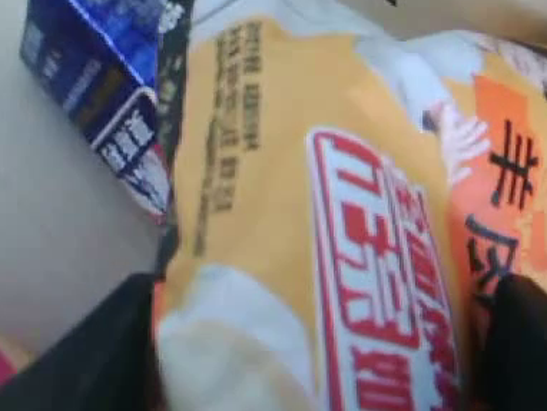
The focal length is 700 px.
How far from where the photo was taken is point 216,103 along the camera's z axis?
0.094 metres

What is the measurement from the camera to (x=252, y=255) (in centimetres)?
8.6

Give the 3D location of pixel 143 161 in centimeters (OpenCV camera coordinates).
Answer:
(-3.1, -1.1, 17.1)

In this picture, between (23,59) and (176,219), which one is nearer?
(176,219)

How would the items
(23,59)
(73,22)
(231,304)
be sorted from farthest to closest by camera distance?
(23,59) → (73,22) → (231,304)

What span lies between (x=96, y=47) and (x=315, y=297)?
0.312ft

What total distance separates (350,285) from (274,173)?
1.7 centimetres

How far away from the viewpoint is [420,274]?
9.5 centimetres

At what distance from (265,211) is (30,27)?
0.354ft

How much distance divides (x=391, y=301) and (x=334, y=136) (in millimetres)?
22

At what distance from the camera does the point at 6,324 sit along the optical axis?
0.629 ft

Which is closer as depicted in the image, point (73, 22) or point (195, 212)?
point (195, 212)

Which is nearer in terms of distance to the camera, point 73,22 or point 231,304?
point 231,304

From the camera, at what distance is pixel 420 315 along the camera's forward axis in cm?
9.3

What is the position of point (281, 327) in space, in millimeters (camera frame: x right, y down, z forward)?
(1, 14, 83)

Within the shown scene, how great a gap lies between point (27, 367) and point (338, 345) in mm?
37

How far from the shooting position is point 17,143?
0.196m

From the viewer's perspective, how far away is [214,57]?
96 mm

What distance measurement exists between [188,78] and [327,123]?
0.067ft

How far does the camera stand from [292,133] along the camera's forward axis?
9.1cm

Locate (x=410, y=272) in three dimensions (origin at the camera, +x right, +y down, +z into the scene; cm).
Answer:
(1.8, 0.9, 9.3)

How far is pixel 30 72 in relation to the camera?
0.650 feet

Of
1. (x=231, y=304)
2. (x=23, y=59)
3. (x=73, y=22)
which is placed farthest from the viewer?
(x=23, y=59)
